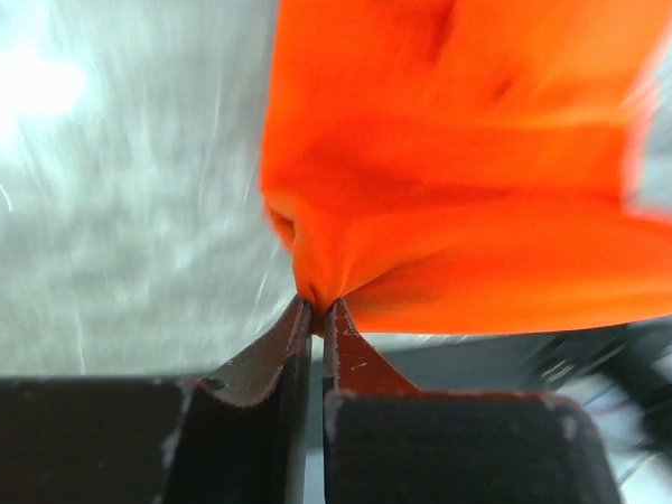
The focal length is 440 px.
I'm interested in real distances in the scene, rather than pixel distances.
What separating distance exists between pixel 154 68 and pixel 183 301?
131 millimetres

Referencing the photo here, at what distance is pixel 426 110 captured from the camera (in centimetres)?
21.9

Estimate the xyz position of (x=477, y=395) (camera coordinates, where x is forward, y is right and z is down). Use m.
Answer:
(0.034, 0.011, 0.011)

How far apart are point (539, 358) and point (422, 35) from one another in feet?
1.120

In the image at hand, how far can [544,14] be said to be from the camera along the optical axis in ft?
0.709

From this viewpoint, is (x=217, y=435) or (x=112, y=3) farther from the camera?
(x=112, y=3)

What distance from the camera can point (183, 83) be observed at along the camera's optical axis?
19.4 centimetres

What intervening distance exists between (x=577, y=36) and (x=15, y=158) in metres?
0.279

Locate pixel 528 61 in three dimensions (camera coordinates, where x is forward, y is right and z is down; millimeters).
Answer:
(224, 99, -99)

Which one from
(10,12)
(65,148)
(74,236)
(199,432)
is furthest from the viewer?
(74,236)

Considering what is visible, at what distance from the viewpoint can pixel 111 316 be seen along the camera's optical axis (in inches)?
9.84

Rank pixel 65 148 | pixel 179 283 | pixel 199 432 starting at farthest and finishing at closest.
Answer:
pixel 179 283, pixel 65 148, pixel 199 432

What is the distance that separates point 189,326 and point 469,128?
200 millimetres

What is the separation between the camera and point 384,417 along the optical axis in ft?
0.106

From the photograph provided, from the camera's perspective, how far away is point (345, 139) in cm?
21.1

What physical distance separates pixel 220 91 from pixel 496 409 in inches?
7.86

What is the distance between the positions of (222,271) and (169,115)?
93 mm

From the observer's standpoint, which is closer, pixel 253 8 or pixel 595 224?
pixel 253 8

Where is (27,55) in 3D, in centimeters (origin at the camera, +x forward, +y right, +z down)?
(17.1, -12.1, -7.7)

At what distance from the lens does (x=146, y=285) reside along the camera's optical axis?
0.807 feet

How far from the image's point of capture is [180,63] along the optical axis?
189mm

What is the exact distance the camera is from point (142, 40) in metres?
0.180
